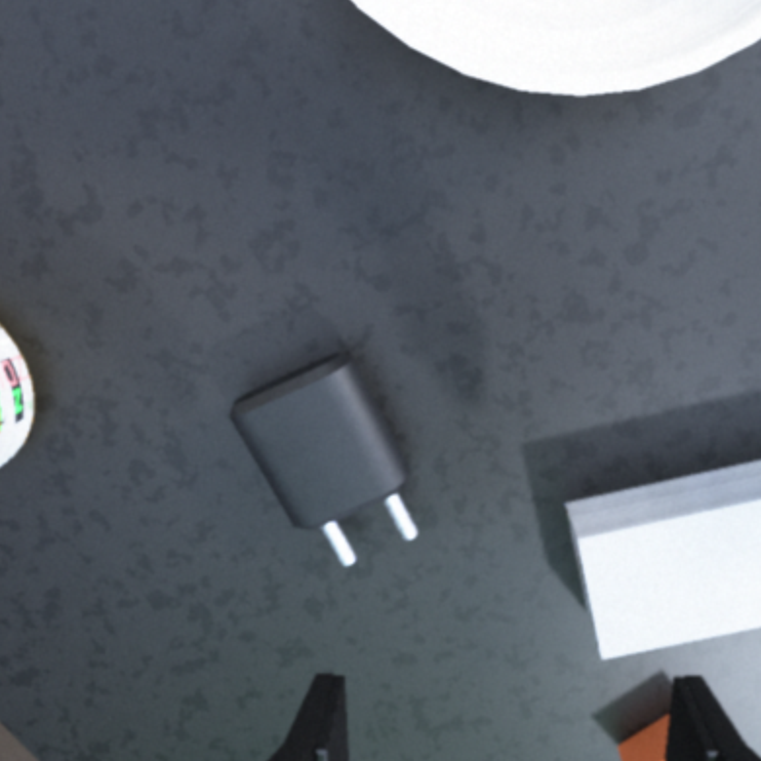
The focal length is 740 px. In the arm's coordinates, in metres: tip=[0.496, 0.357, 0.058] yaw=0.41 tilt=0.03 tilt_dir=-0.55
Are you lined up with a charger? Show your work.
Charger: at (324, 447)
Going straight down, the gripper lands at: (490, 558)
Gap right in the image: about -0.044 m
Gap up in the image: about 0.042 m
Image right, in the arm's axes = (cos(yaw), sin(yaw)) = (cos(0.41), sin(0.41)) = (0.917, 0.399)
Image up, in the arm's axes = (-sin(yaw), cos(yaw)) = (-0.399, 0.917)
Move = gap right * image right + gap up * image up = -0.044 * (0.917, 0.399) + 0.042 * (-0.399, 0.917) = (-0.057, 0.021) m
Goal = tip + move = (0.496, 0.357) + (-0.057, 0.021) = (0.439, 0.378) m
Length of the move = sqrt((-0.057)^2 + 0.021^2) = 0.061 m
Lined up (within 0.02 m)? 0.061 >= 0.02, so no
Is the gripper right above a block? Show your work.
Block: at (715, 553)
Going straight down, the gripper lands at: (490, 558)
Gap right in the image: about 0.057 m
Gap up in the image: about 0.013 m
Image right, in the arm's axes = (cos(yaw), sin(yaw)) = (cos(0.41), sin(0.41)) = (0.917, 0.399)
Image up, in the arm's axes = (-sin(yaw), cos(yaw)) = (-0.399, 0.917)
Move = gap right * image right + gap up * image up = 0.057 * (0.917, 0.399) + 0.013 * (-0.399, 0.917) = (0.047, 0.035) m
Goal = tip + move = (0.496, 0.357) + (0.047, 0.035) = (0.543, 0.392) m
Length of the move = sqrt(0.047^2 + 0.035^2) = 0.059 m
Lined up (within 0.02 m)? 0.059 >= 0.02, so no
